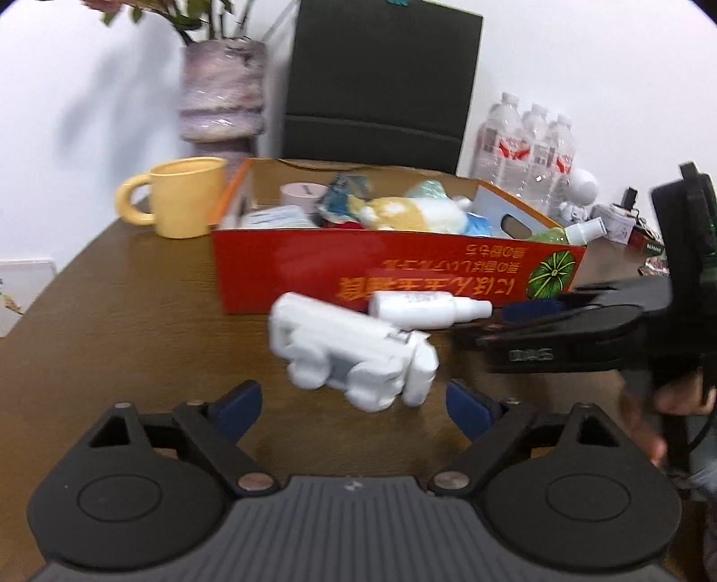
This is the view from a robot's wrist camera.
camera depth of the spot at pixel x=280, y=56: 41.2cm
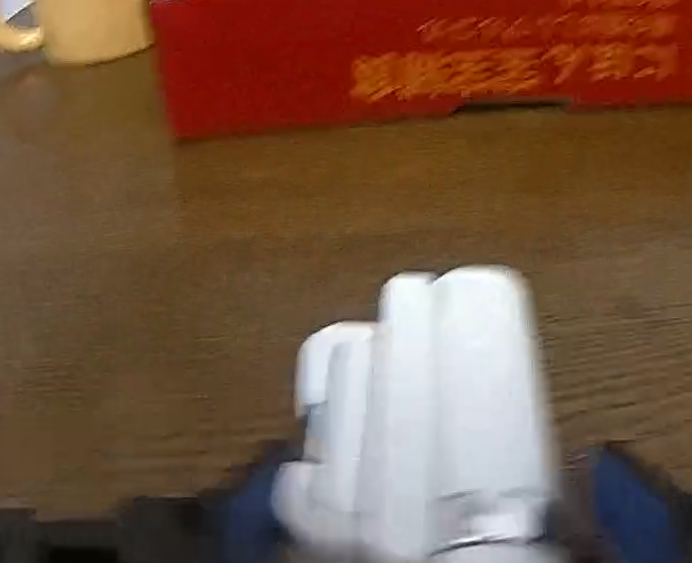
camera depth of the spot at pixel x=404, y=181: 30.0cm
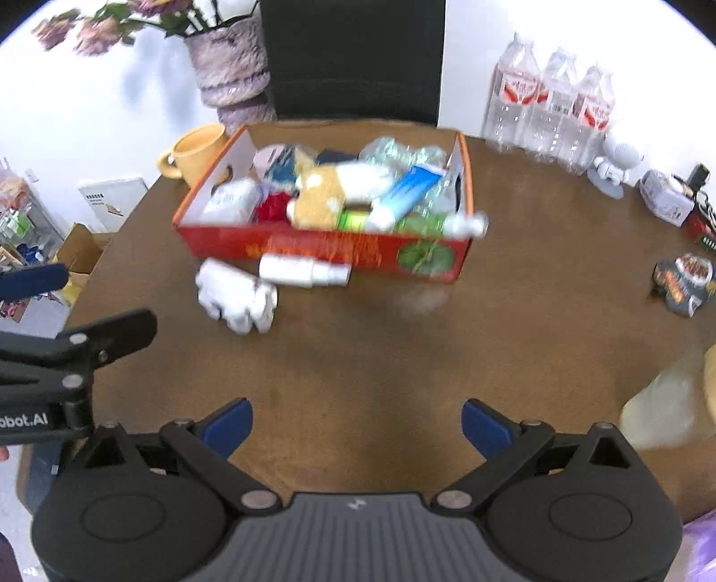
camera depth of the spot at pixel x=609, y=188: 44.4cm
